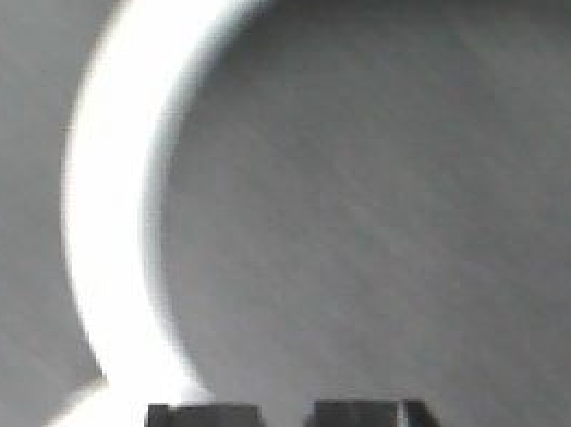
The surface at column 554, row 229 is at a depth of 204 mm.
In camera coordinates, the surface at column 373, row 319 has a depth of 210 mm.
From the lens, the surface at column 399, row 330 is about 209 mm away.
Looking through the camera, the surface at column 460, row 425 is about 211 mm away.
Going straight from the surface at column 460, row 425 to the surface at column 373, row 319 covers 27 mm.
The estimated depth of the surface at column 29, row 127 from the camera is 211 mm.
The range from the camera to the surface at column 336, row 14 is 203 mm.
